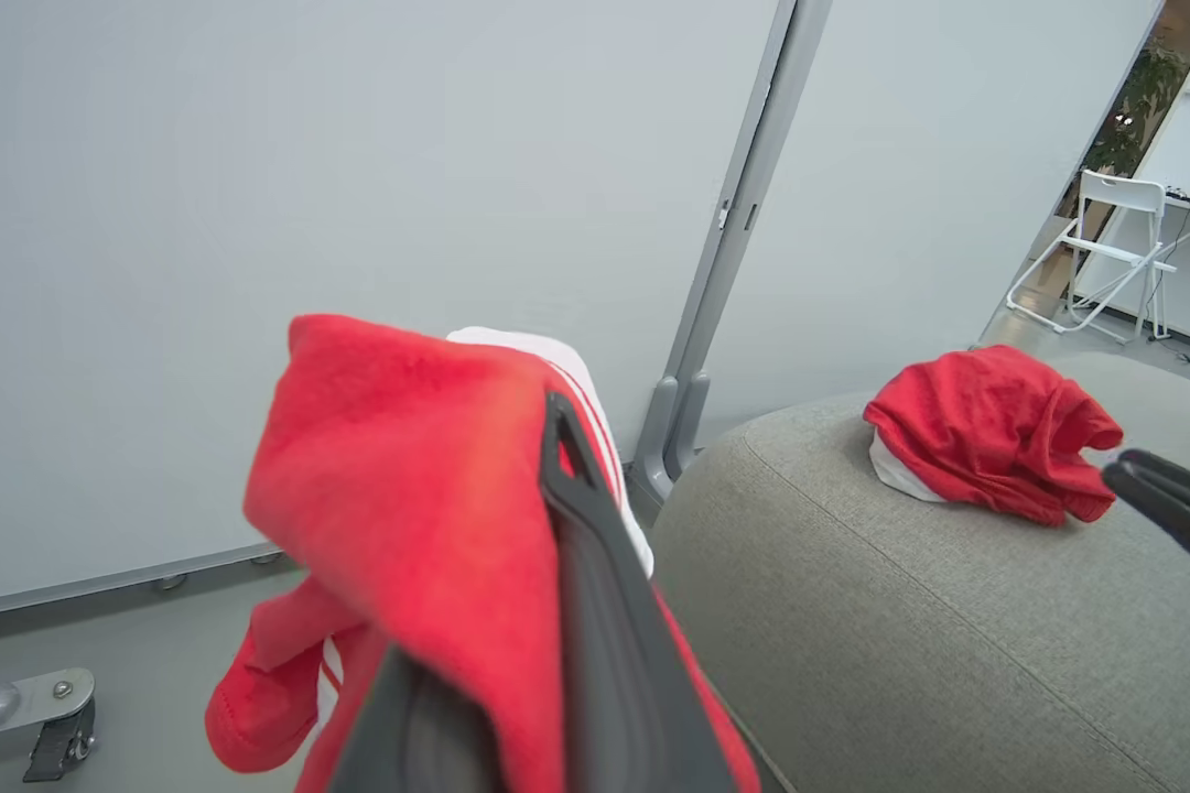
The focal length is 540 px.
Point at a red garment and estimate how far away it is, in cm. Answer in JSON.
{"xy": [414, 460], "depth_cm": 8.0}
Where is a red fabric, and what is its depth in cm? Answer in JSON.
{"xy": [983, 420], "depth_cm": 38.9}
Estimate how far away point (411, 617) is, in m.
0.061
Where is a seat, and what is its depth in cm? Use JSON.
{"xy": [1111, 185], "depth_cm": 225.1}
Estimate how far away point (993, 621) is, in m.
0.337
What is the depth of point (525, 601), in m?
0.064
